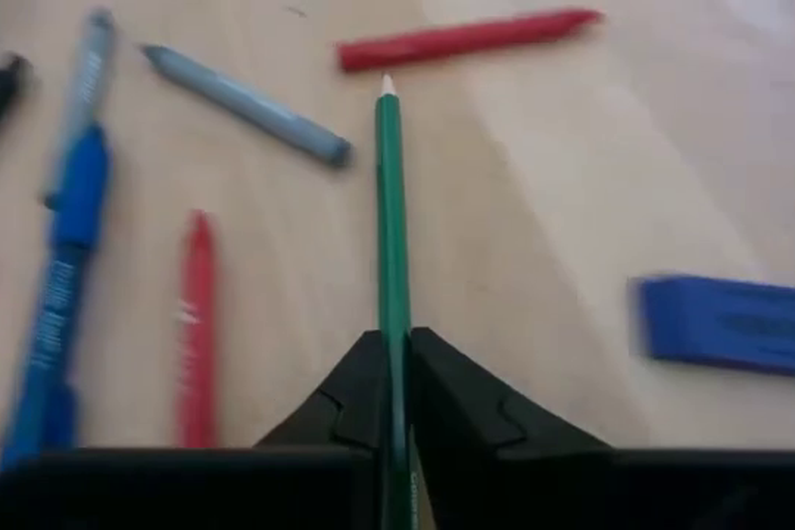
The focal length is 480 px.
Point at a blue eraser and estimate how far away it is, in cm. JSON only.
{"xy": [728, 324], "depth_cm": 9.7}
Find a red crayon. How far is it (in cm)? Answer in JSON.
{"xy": [195, 324], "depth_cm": 10.3}
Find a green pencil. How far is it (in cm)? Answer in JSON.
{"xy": [389, 221], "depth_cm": 11.1}
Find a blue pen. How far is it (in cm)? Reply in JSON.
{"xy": [68, 280], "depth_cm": 10.8}
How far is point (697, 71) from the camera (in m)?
0.131
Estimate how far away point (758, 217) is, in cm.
11.1
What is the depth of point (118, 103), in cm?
14.4
